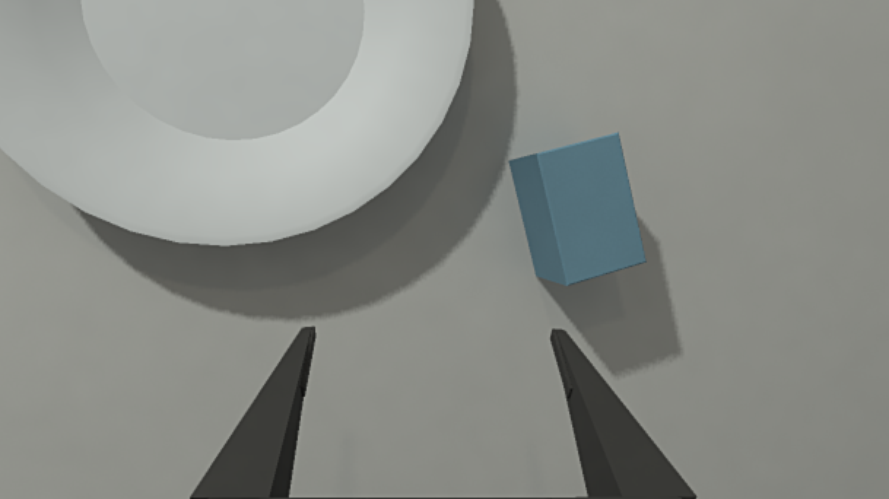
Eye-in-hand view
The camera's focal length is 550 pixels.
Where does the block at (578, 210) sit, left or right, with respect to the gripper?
Right, as far as I can tell.

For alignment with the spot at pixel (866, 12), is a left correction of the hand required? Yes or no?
no

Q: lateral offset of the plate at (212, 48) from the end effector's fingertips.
From here, 7.8 centimetres left.

